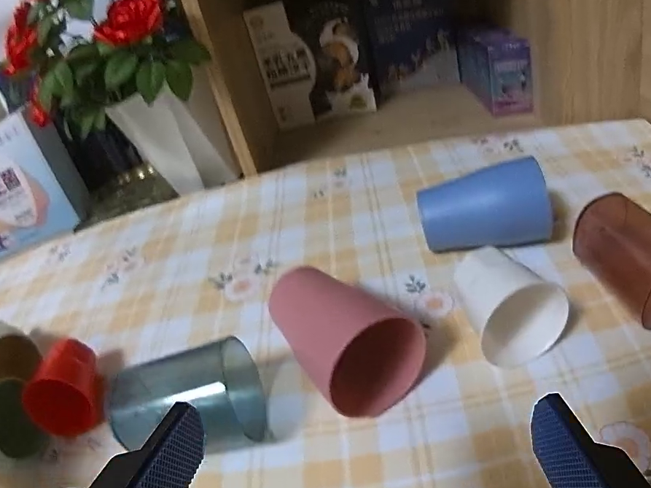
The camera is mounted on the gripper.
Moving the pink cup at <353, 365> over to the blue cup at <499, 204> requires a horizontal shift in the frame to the right.
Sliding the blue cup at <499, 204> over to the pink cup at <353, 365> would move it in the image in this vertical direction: down.
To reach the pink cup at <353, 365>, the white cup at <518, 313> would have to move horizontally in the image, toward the left.
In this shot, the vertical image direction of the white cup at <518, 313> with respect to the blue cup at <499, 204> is down.
